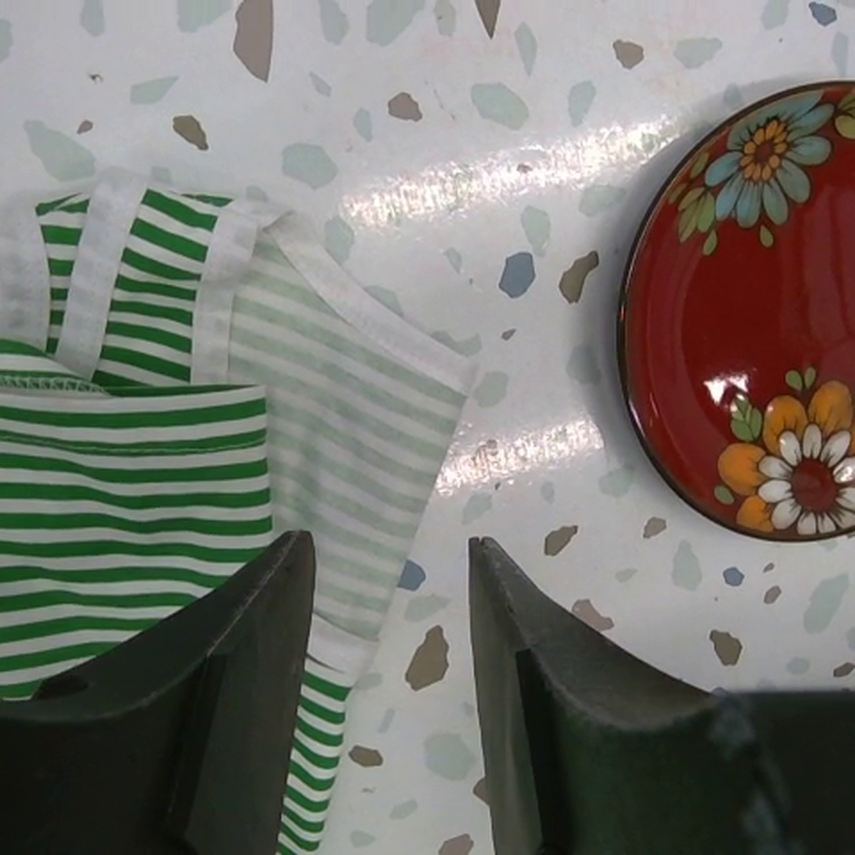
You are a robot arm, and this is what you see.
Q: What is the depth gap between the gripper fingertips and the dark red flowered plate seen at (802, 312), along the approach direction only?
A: 120 millimetres
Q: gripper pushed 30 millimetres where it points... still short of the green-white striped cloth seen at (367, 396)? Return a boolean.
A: true
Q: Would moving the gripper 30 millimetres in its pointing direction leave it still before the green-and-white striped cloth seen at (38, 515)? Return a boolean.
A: true
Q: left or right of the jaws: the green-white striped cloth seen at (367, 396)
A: left
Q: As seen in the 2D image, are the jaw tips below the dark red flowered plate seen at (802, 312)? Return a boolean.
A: true
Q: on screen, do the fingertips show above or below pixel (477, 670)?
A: above
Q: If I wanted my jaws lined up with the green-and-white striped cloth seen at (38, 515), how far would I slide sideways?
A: left: 112 millimetres
